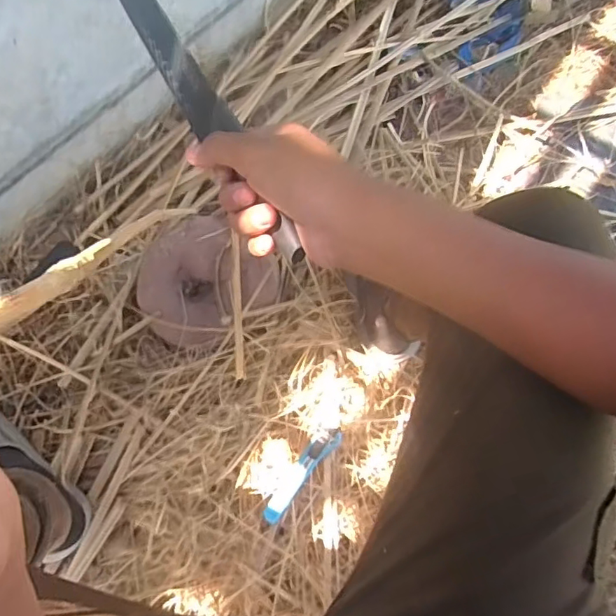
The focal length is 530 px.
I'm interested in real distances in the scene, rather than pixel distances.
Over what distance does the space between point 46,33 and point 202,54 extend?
0.313 metres

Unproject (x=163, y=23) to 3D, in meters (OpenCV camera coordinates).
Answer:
(-0.103, -0.204, 0.386)

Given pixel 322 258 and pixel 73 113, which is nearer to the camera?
pixel 322 258

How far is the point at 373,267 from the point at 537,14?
104.4 centimetres

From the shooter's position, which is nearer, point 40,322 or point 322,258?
point 322,258

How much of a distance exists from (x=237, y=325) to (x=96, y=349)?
0.769 feet

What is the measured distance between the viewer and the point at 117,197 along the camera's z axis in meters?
0.969

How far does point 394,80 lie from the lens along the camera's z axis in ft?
3.377

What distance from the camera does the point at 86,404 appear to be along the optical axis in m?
0.799

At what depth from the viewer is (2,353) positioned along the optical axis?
2.857ft

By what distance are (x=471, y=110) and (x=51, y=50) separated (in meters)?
0.716

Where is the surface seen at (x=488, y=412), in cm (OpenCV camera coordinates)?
(12.4, 7.1, 36.0)

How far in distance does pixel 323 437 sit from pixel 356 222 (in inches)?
18.87

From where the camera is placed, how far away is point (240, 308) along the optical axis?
2.557 ft

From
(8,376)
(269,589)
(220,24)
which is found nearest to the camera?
(269,589)

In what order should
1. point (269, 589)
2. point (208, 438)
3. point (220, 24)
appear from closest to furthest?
point (269, 589) < point (208, 438) < point (220, 24)

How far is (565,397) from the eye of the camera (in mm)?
328

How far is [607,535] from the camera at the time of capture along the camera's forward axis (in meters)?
0.358

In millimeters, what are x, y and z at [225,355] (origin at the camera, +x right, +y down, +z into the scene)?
(-118, 69, 779)

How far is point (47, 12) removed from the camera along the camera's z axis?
0.757m

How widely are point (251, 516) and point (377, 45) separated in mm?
884

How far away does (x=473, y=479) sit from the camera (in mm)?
375

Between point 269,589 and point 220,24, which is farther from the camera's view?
point 220,24
